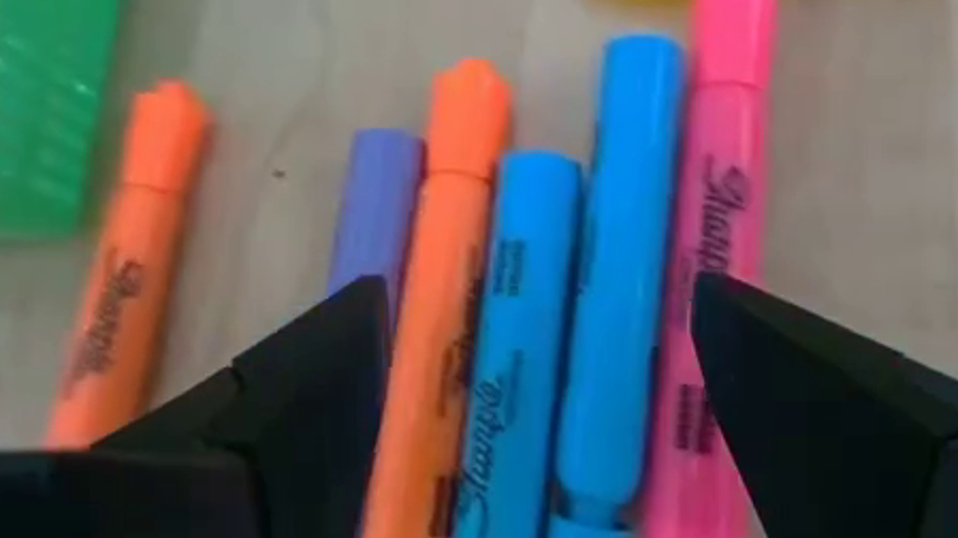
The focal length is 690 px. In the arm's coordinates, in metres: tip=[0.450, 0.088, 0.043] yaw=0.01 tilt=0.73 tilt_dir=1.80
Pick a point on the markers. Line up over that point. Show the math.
Markers: at (617, 321)
Going straight down, the gripper lands at: (551, 323)
Gap right in the image ≈ 0.013 m
Gap up in the image ≈ 0.000 m
Image right, in the arm's axes = (cos(yaw), sin(yaw)) = (cos(0.01), sin(0.01)) = (1.000, 0.010)
Image up, in the arm's axes = (-sin(yaw), cos(yaw)) = (-0.010, 1.000)
Move = gap right × image right + gap up × image up = 0.013 × (1.000, 0.010) + 0.000 × (-0.010, 1.000) = (0.013, 0.000) m
Target = tip + move = (0.450, 0.088) + (0.013, 0.000) = (0.463, 0.088) m
Distance to move = √(0.013² + 0.000²) = 0.013 m
Lined up before moving (within 0.02 m)? 0.013 < 0.02, so yes
